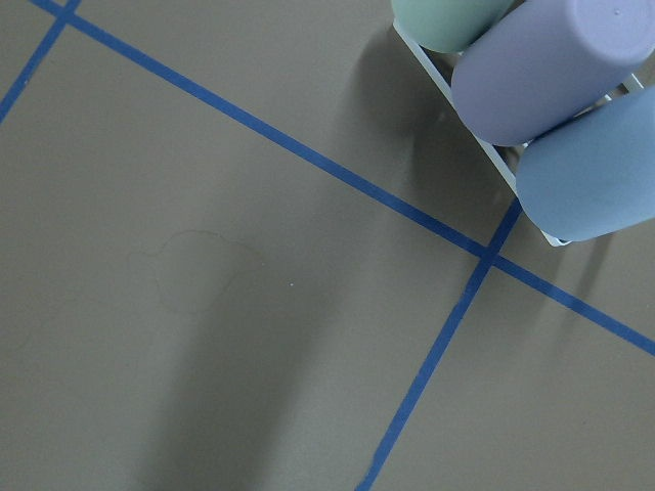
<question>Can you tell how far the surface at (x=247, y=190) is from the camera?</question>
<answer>approx. 14.9 inches</answer>
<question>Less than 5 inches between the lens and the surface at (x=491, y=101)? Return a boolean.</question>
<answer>false</answer>
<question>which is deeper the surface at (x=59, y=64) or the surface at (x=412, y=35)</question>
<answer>the surface at (x=59, y=64)</answer>
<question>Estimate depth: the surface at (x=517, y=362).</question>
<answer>approx. 14.4 inches</answer>
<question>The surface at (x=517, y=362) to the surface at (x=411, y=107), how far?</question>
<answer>approx. 8.6 inches</answer>
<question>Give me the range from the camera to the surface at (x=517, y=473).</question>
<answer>approx. 14.1 inches</answer>
